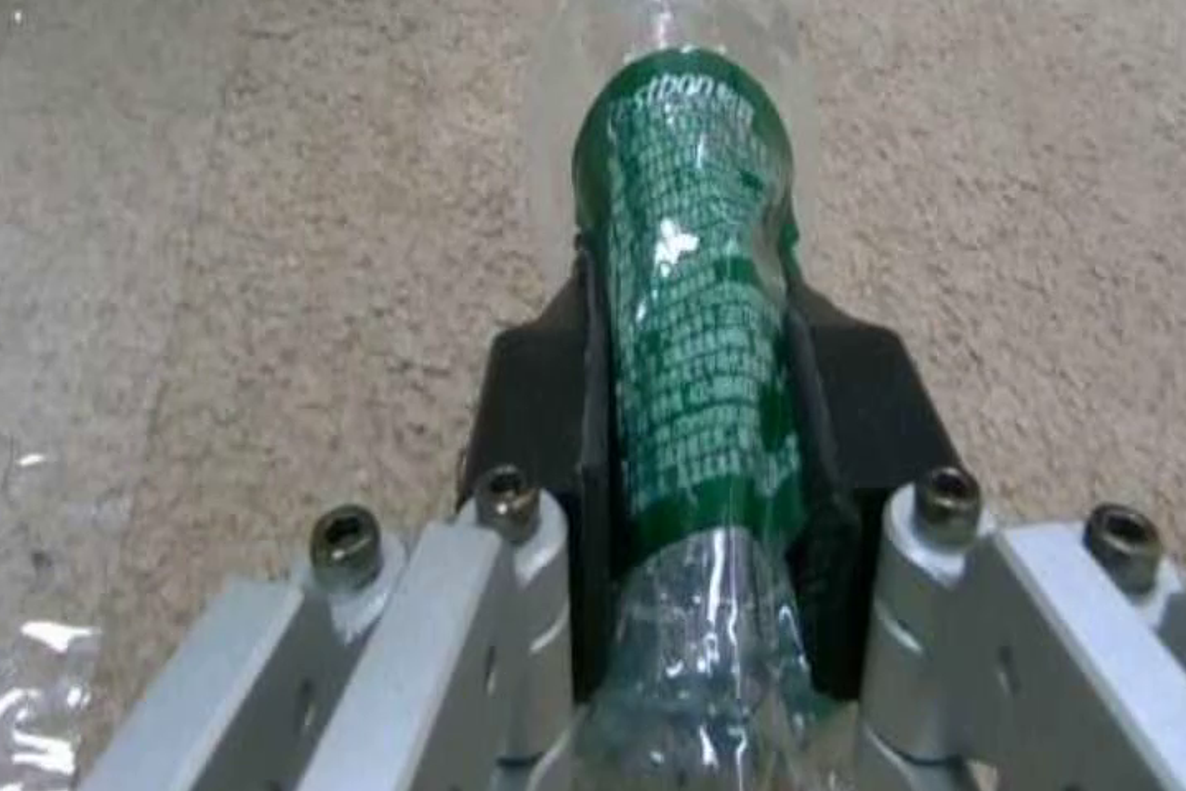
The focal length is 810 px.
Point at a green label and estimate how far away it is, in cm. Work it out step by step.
Position in the image: (684, 150)
Edges: (610, 310), (784, 294)
Apparent size = √((784 − 610)² + (310 − 294)²) = 175 px
Actual size ≈ 2.4 cm
Distance = focal length × actual size / apparent size = 810 × 2.4 / 175 = 11.1 cm
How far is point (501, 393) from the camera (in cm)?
9.7
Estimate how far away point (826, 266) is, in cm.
21.3
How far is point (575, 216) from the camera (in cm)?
13.5
